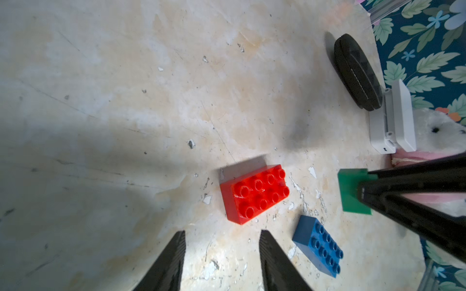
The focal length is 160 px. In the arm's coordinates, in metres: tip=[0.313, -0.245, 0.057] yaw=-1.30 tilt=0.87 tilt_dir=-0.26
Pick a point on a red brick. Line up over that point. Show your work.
Red brick: pixel (254, 194)
Going straight down, the gripper lands at: (197, 225)
Gap right in the image ≈ 0.042 m
Gap up in the image ≈ 0.023 m
Image right, in the arm's axes = (cos(yaw), sin(yaw)) = (cos(-1.30), sin(-1.30)) = (0.267, -0.964)
Image up, in the arm's axes = (-sin(yaw), cos(yaw)) = (0.964, 0.267)
Move = gap right · image right + gap up · image up = 0.042 · (0.267, -0.964) + 0.023 · (0.964, 0.267) = (0.033, -0.034) m
New position = tip + move = (0.313, -0.245) + (0.033, -0.034) = (0.346, -0.279) m
Length of the move = √(0.033² + (-0.034)²) = 0.047 m
Lined up before moving (within 0.02 m)? 0.047 ≥ 0.02, so no
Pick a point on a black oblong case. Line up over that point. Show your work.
Black oblong case: pixel (357, 73)
Going straight down, the gripper lands at: (197, 225)
Gap right in the image ≈ 0.290 m
Gap up in the image ≈ 0.223 m
Image right, in the arm's axes = (cos(yaw), sin(yaw)) = (cos(-1.30), sin(-1.30)) = (0.267, -0.964)
Image up, in the arm's axes = (-sin(yaw), cos(yaw)) = (0.964, 0.267)
Move = gap right · image right + gap up · image up = 0.290 · (0.267, -0.964) + 0.223 · (0.964, 0.267) = (0.292, -0.220) m
New position = tip + move = (0.313, -0.245) + (0.292, -0.220) = (0.605, -0.465) m
Length of the move = √(0.292² + (-0.220)²) = 0.366 m
Lined up before moving (within 0.02 m)? 0.366 ≥ 0.02, so no
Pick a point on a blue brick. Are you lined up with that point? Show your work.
Blue brick: pixel (318, 247)
Going straight down, the gripper lands at: (197, 225)
Gap right in the image ≈ 0.128 m
Gap up in the image ≈ -0.029 m
Image right, in the arm's axes = (cos(yaw), sin(yaw)) = (cos(-1.30), sin(-1.30)) = (0.267, -0.964)
Image up, in the arm's axes = (-sin(yaw), cos(yaw)) = (0.964, 0.267)
Move = gap right · image right + gap up · image up = 0.128 · (0.267, -0.964) + (-0.029) · (0.964, 0.267) = (0.006, -0.131) m
New position = tip + move = (0.313, -0.245) + (0.006, -0.131) = (0.319, -0.376) m
Length of the move = √(0.006² + (-0.131)²) = 0.131 m
Lined up (within 0.02 m)? 0.131 ≥ 0.02, so no
